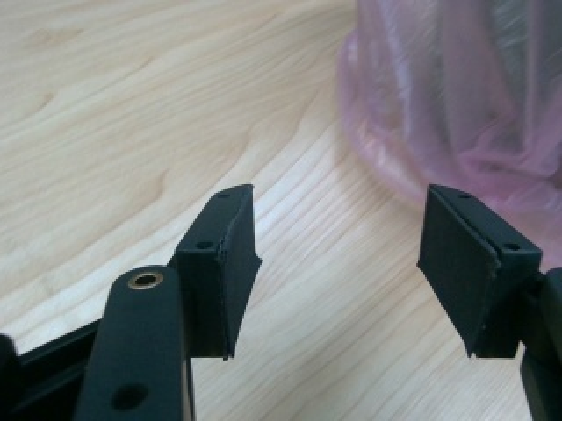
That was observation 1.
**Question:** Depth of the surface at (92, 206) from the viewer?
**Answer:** 177mm

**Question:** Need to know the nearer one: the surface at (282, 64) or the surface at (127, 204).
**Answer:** The surface at (127, 204)

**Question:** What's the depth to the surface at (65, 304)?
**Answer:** 149mm

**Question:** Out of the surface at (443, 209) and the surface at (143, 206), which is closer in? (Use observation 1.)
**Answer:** The surface at (443, 209)

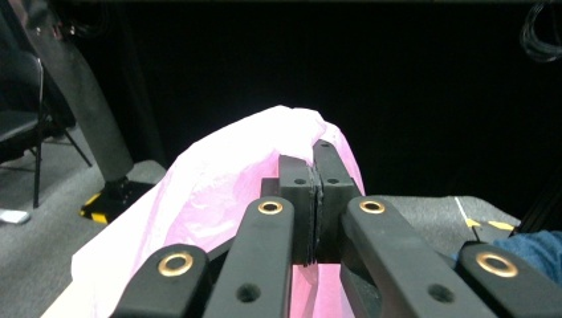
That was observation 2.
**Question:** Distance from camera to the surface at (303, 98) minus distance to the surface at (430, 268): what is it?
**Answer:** 1145mm

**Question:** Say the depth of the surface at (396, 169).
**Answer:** 1347mm

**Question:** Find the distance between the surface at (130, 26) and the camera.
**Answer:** 1162mm

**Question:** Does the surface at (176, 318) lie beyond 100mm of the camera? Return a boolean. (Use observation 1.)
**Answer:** False

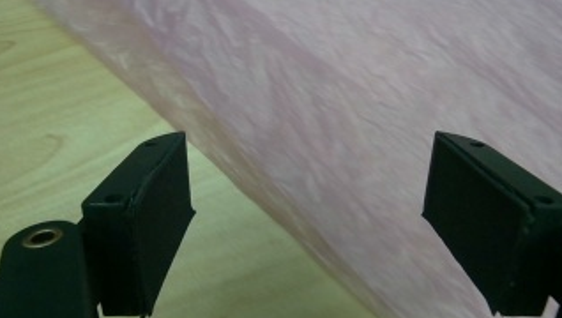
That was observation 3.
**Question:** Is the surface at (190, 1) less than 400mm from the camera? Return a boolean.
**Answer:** True

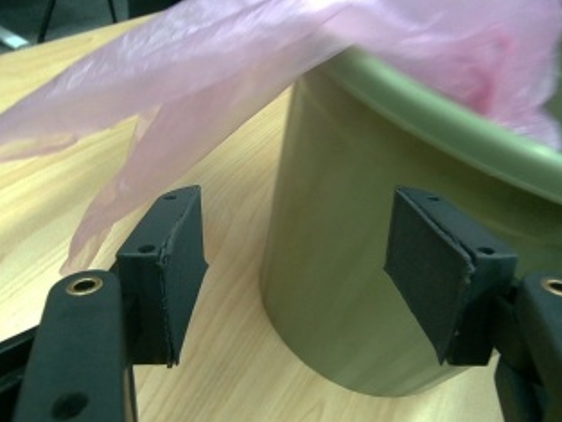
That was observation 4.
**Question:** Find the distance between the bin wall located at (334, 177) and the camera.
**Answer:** 165mm

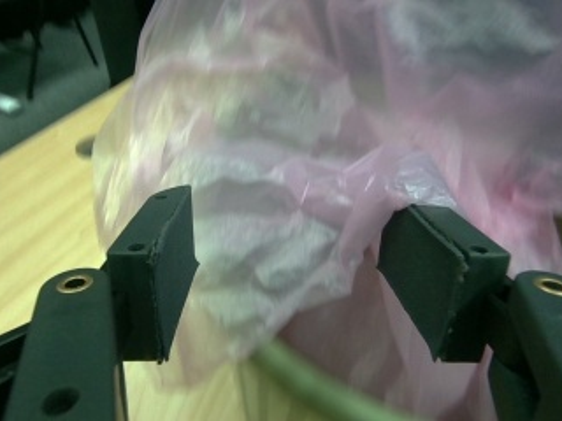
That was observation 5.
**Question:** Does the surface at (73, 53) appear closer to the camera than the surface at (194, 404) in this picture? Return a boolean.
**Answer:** False

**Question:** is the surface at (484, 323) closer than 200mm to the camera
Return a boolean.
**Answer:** True

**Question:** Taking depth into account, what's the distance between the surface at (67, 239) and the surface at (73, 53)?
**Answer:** 2141mm

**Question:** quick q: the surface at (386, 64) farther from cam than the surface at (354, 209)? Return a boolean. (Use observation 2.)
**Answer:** True

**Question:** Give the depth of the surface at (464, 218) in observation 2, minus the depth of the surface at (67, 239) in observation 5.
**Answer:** 1156mm

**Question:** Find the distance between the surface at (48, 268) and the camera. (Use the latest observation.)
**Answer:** 353mm

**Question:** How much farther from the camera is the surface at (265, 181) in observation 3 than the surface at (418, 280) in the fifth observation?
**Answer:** 65mm

